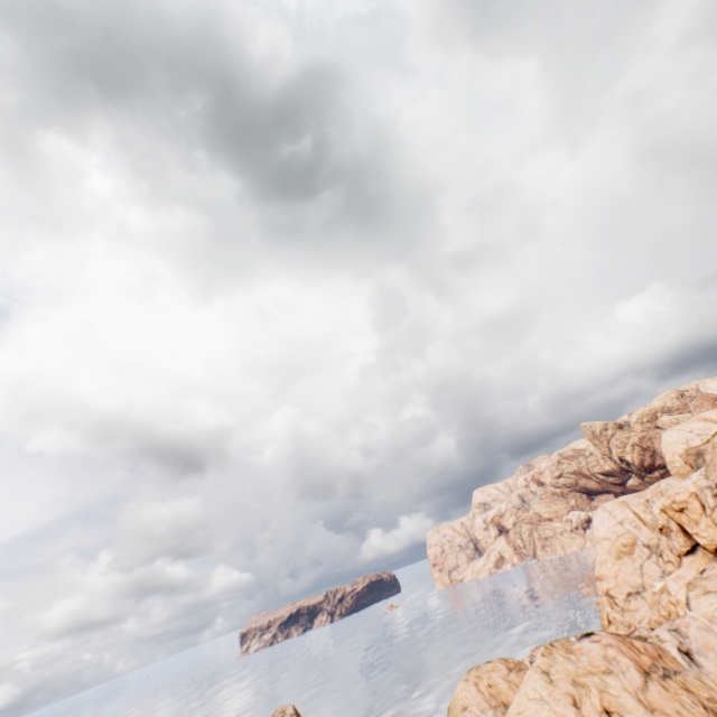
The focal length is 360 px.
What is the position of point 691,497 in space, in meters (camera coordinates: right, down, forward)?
(45.79, 19.16, 49.25)

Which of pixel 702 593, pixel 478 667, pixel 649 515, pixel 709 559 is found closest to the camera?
pixel 702 593

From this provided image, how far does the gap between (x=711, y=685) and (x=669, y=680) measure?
7.55 feet

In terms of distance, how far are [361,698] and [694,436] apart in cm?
8675

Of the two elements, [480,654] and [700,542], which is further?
[480,654]

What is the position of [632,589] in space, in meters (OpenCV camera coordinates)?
(49.57, 41.86, 64.88)

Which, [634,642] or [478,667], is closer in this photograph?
[634,642]

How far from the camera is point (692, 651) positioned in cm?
2216

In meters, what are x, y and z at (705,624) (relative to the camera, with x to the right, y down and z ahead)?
(23.09, 17.72, 23.88)

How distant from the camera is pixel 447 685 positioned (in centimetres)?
6862

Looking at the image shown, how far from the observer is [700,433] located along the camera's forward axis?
68312 millimetres

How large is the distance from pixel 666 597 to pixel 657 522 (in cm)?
1072

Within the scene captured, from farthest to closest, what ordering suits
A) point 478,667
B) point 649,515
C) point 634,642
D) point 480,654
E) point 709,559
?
point 480,654 → point 649,515 → point 709,559 → point 478,667 → point 634,642

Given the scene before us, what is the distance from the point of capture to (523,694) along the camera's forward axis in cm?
2198

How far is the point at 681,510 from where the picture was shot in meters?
50.7

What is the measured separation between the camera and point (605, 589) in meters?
68.1

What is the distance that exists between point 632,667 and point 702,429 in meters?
68.6

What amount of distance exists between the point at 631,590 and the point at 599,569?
573 centimetres

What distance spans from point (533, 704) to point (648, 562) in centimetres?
6119

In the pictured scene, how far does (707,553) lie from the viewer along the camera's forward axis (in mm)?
49188

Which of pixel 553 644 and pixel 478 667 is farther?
pixel 478 667

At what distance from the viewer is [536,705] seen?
20.8 meters

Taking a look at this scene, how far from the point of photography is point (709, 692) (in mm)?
19844
